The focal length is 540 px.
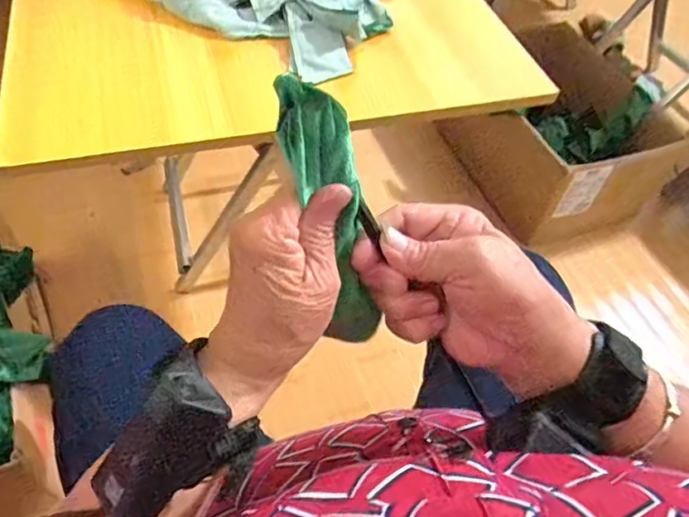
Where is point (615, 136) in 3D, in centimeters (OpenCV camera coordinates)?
(61.4, -27.8, 127.1)

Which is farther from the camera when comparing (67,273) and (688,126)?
(688,126)

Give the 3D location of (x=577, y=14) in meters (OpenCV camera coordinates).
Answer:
(0.831, -0.874, 1.994)

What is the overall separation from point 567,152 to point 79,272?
107.3 centimetres

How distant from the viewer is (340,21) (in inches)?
24.40

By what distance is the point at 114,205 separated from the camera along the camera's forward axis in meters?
1.135

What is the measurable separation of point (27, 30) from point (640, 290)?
1.173m

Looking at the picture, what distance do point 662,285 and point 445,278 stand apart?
43.14 inches

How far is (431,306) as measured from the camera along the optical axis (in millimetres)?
289

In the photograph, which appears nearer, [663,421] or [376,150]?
[663,421]

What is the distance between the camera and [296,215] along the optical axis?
25.9cm

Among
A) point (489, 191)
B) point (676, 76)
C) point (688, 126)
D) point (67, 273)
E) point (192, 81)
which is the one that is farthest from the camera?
point (676, 76)

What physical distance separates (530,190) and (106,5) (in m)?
0.865

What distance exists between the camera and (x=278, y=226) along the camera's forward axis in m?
0.251

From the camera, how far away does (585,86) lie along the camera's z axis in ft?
4.178

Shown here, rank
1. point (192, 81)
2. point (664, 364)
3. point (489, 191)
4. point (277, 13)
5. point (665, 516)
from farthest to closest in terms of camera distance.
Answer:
point (489, 191) > point (664, 364) > point (277, 13) > point (192, 81) > point (665, 516)

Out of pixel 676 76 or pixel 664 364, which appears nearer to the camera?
pixel 664 364

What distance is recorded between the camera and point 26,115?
20.89 inches

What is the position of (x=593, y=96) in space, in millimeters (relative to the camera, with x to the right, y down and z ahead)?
(566, -370, 1275)

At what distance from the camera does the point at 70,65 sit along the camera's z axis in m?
0.587

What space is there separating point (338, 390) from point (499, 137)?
634 millimetres

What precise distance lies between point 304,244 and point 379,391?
0.715 meters

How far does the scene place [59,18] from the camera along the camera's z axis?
635mm
